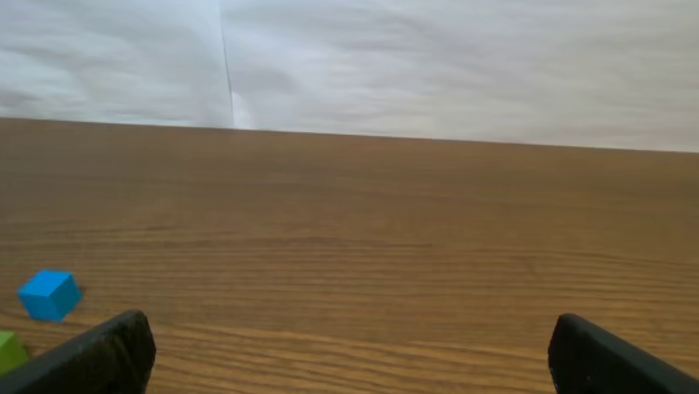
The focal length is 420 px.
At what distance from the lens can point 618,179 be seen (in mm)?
536

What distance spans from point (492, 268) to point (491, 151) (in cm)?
26.3

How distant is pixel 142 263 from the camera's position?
37.7 cm

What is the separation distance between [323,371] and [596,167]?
48.1 centimetres

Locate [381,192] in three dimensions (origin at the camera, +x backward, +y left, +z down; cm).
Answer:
(-49.5, -3.8, -0.5)

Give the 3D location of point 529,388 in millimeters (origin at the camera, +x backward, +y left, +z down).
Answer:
(-279, -122, 130)

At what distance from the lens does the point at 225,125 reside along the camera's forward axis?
65.1cm

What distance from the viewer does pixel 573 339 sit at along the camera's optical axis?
0.087 meters

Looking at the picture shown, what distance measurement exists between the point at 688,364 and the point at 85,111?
0.804 metres

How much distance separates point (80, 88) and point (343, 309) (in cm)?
57.7

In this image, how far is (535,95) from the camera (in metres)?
0.583

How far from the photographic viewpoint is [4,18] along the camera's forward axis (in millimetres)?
599

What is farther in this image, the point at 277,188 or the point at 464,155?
the point at 464,155

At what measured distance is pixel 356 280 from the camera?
1.198 feet

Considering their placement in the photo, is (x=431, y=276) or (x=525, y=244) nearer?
(x=431, y=276)

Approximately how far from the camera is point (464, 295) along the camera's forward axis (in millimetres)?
353

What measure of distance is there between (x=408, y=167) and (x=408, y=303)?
9.65 inches

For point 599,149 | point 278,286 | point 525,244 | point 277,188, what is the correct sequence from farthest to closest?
1. point 599,149
2. point 277,188
3. point 525,244
4. point 278,286

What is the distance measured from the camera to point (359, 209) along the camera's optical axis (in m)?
0.464

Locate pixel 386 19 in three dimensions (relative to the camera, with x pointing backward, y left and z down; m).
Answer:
(-0.549, -0.049, -0.232)

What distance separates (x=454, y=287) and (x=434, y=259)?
0.039 meters

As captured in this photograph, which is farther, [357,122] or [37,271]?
[357,122]

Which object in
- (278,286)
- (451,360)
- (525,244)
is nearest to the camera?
(451,360)
